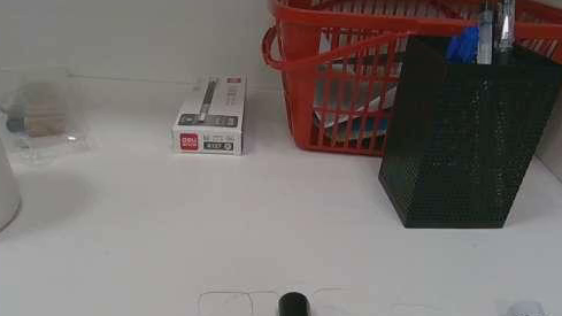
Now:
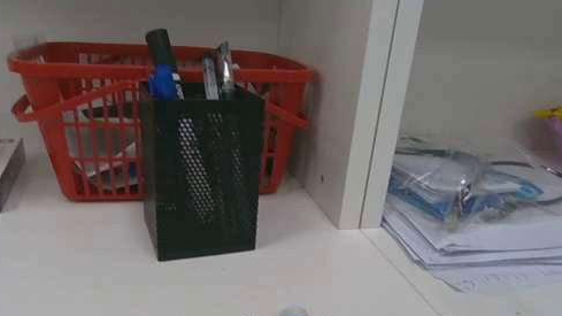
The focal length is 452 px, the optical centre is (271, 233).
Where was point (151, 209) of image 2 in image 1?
[400, 172]
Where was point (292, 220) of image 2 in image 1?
[535, 196]
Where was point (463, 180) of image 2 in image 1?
out of view
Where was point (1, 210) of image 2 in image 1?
[242, 153]
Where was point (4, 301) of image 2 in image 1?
[270, 248]
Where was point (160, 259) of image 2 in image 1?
[406, 225]
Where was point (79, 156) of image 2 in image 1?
[322, 107]
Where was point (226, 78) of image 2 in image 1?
[505, 35]
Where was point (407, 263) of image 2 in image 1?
out of view
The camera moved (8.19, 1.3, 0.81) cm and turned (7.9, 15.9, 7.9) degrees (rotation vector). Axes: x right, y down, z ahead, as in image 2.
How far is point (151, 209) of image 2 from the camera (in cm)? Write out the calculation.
Match in image 1: (400, 172)
Lens distortion: small
Corrected for the turn = (400, 172) rotated by (-7.9, -15.9, -7.9) degrees = (266, 228)
Disparity in x = 266 - 151 = 115 px
Pixels from centre = 266 - 271 = -5 px
Depth = (focal length * move right - pixels from centre * move ahead) / disparity = (452 * 8.19 - (-5) * 0.81) / 115 = (3701.88 - (-4.05)) / 115 = 3705.93 / 115 = 32.2 cm
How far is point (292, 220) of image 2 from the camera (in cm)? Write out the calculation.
Match in image 1: (535, 196)
Lens distortion: small
Corrected for the turn = (535, 196) rotated by (-7.9, -15.9, -7.9) degrees = (384, 235)
Disparity in x = 384 - 292 = 92 px
Pixels from centre = 384 - 271 = 113 px
Depth = (focal length * move right - pixels from centre * move ahead) / disparity = (452 * 8.19 - 113 * 0.81) / 92 = (3701.88 - 91.53) / 92 = 3610.35 / 92 = 39.2 cm
